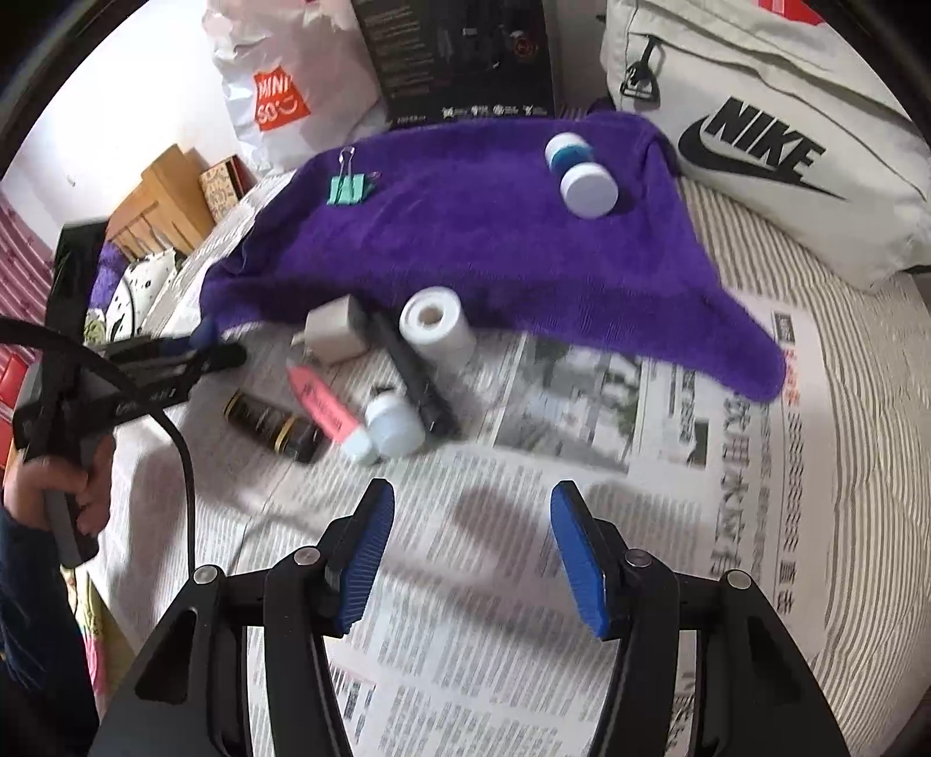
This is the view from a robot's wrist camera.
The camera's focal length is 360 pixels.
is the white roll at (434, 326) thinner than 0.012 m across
no
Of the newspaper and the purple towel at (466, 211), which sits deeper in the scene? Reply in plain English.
Measured from the camera, the farther of the newspaper and the purple towel at (466, 211) is the purple towel.
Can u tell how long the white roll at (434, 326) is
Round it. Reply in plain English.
The overall length of the white roll at (434, 326) works out to 0.04 m.
